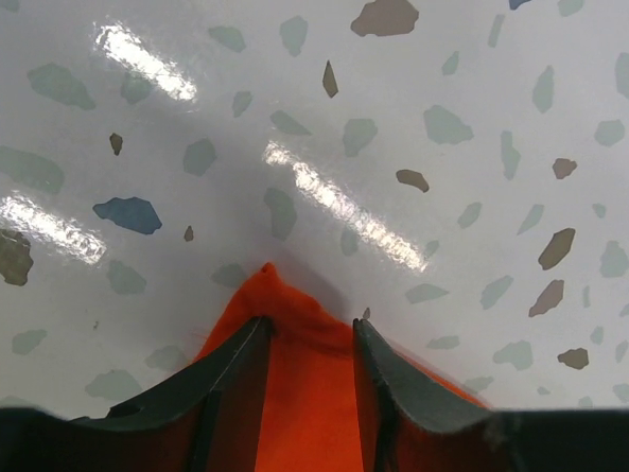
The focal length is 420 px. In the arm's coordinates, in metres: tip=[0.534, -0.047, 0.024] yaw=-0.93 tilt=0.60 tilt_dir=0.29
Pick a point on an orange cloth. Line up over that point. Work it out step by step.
Orange cloth: at (310, 466)
Where the gripper would land: (306, 319)
Offset right in the image ≈ 0.001 m
Offset up in the image ≈ -0.068 m
Image right, in the arm's axes = (cos(yaw), sin(yaw)) = (cos(-0.93), sin(-0.93)) = (0.598, -0.802)
Image up, in the arm's axes = (-sin(yaw), cos(yaw)) = (0.802, 0.598)
Move = offset right × image right + offset up × image up = 0.001 × (0.598, -0.802) + (-0.068) × (0.802, 0.598) = (-0.054, -0.041) m
Target = tip + move = (0.534, -0.047) + (-0.054, -0.041) = (0.480, -0.088) m
Length of the move = √((-0.054)² + (-0.041)²) = 0.068 m
Lined up already (within 0.02 m)? 0.068 ≥ 0.02, so no
